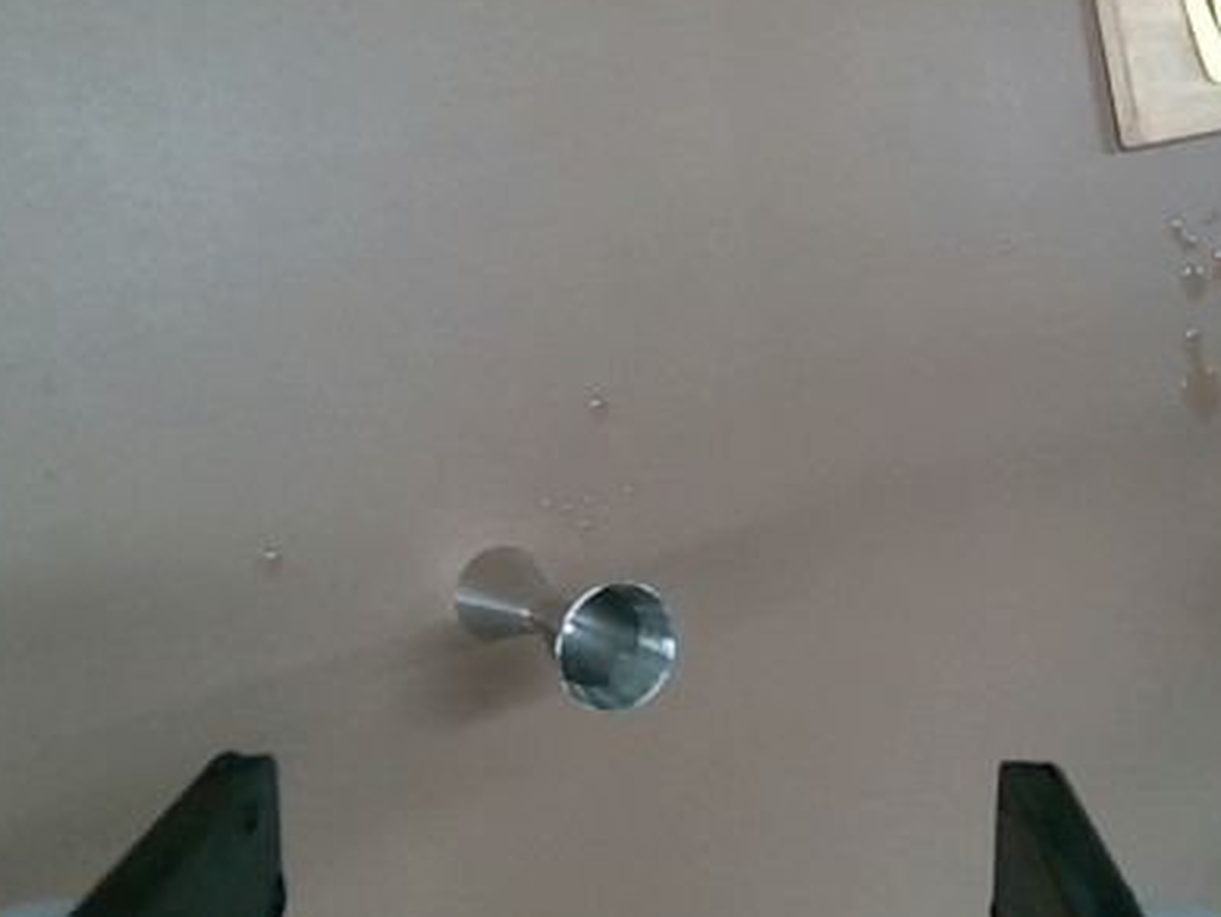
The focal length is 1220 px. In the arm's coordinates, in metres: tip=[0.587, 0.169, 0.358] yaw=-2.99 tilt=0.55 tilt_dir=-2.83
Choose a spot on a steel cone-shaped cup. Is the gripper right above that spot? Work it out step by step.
Steel cone-shaped cup: pixel (607, 639)
Going straight down, the gripper lands at: (221, 487)
Error right in the image ≈ 0.123 m
Error up in the image ≈ -0.058 m
Image right, in the arm's axes = (cos(yaw), sin(yaw)) = (cos(-2.99), sin(-2.99)) = (-0.989, -0.151)
Image up, in the arm's axes = (-sin(yaw), cos(yaw)) = (0.151, -0.989)
Move = error right * image right + error up * image up = 0.123 * (-0.989, -0.151) + (-0.058) * (0.151, -0.989) = (-0.130, 0.039) m
Goal = tip + move = (0.587, 0.169) + (-0.130, 0.039) = (0.457, 0.208) m
Length of the move = sqrt((-0.130)^2 + 0.039^2) = 0.136 m
Lined up (within 0.02 m)? 0.136 >= 0.02, so no
